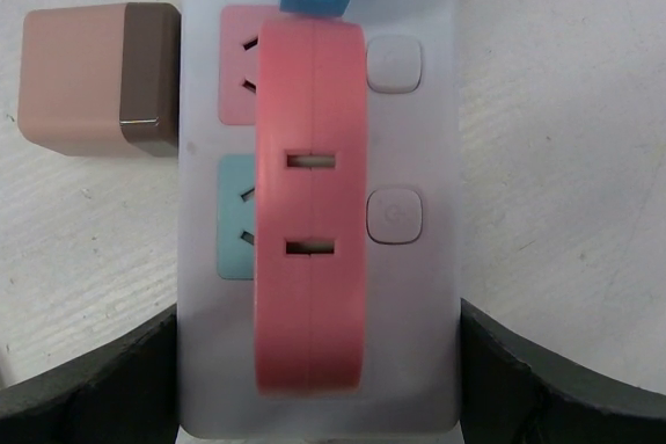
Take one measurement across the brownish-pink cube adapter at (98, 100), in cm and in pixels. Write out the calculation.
Real span ~ 4.0 cm
Opposite edges: (97, 154), (100, 5)
Apparent span = sqrt((100 - 97)**2 + (154 - 5)**2) = 149 px
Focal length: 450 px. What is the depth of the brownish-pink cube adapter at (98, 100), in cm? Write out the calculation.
Depth = focal length * real span / apparent span = 450 * 4.0 / 149 = 12.1 cm
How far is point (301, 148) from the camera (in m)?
0.09
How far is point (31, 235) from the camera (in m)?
0.14
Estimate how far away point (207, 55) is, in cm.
11.3
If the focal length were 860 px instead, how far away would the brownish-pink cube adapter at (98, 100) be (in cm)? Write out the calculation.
Depth = focal length * real span / apparent span = 860 * 4.0 / 149 = 23.1 cm
